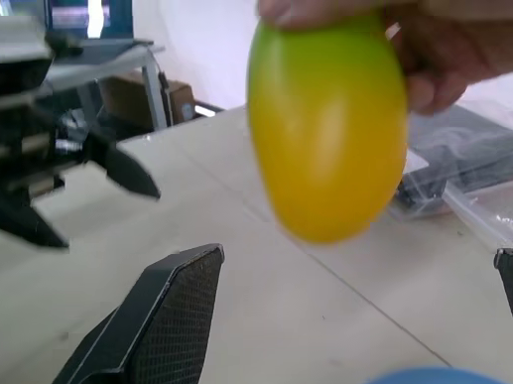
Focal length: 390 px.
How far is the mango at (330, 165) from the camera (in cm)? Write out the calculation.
Actual size ≈ 6.8 cm
Edge pixels: (322, 28), (335, 241)
Size in pixels = sqrt((335 - 322)^2 + (241 - 28)^2) = 213 px
Depth = focal length * actual size / size in pixels = 390 * 6.8 / 213 = 12.5 cm
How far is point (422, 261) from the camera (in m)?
0.421
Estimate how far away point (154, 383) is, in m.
0.064
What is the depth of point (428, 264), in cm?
41.8
